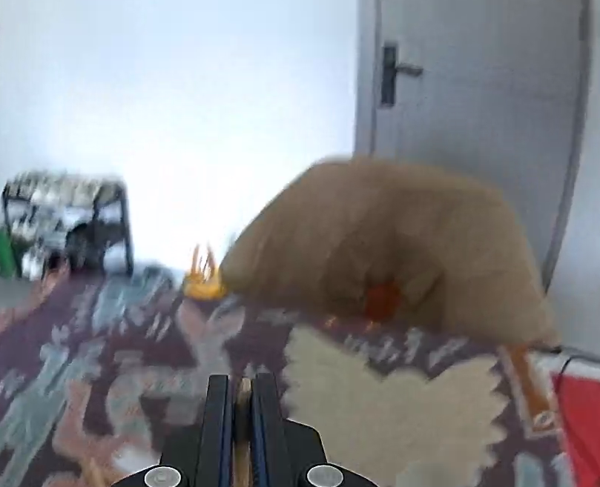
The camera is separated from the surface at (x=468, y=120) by 1.563 meters.
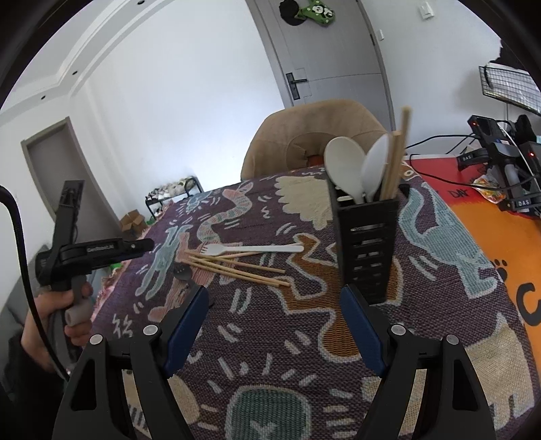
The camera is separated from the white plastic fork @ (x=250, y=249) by 0.311 meters.
